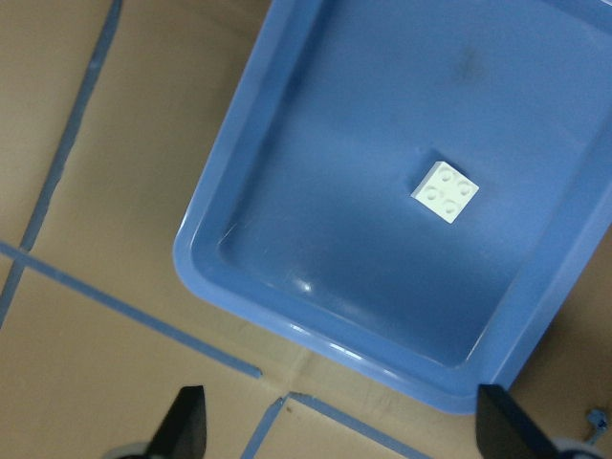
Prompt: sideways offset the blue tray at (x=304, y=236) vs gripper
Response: 0.7 inches to the left.

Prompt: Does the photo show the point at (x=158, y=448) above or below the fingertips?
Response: Below.

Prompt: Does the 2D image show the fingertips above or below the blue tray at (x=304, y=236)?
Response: Below.

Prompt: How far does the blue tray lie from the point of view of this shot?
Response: 13.6 inches.

